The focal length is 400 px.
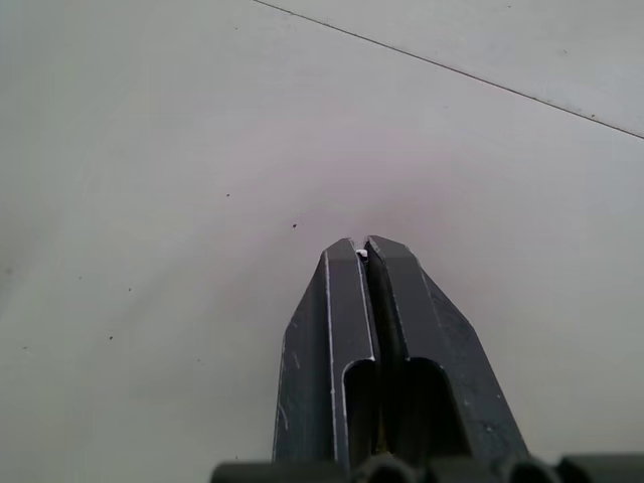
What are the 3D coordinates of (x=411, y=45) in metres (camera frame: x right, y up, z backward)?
(0.037, 0.081, -0.163)

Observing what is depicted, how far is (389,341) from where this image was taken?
0.07m

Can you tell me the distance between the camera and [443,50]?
0.526ft

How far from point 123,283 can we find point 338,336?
0.08 metres

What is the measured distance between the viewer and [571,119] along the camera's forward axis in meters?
0.14

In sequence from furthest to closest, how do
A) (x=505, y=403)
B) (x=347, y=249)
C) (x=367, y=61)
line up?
(x=367, y=61)
(x=347, y=249)
(x=505, y=403)

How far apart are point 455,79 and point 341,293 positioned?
117 mm

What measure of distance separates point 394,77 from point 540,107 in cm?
5.4

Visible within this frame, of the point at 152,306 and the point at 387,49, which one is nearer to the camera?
the point at 152,306

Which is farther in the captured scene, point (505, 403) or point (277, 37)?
point (277, 37)

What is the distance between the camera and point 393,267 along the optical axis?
7.4 cm

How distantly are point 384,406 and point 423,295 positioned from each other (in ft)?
0.06

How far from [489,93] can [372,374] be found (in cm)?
12.6

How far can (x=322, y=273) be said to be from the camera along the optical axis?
76mm

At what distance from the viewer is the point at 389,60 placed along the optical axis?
15.9 cm

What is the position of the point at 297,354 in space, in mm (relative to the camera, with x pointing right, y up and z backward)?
(-4, -18, -63)

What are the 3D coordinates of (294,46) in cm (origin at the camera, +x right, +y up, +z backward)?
(-1.2, 8.2, -16.6)

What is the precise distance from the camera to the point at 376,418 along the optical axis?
0.209ft

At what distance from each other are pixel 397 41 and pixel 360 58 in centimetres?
2.0

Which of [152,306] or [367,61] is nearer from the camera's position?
[152,306]

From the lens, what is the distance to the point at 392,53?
16.1cm

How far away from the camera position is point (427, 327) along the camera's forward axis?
0.06 m

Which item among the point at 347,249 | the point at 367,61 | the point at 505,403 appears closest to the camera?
the point at 505,403
